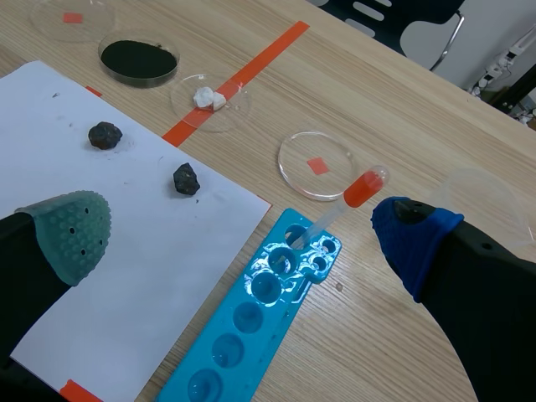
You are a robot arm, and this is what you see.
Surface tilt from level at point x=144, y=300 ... 1°
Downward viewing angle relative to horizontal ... 57°
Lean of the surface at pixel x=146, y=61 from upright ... 87°
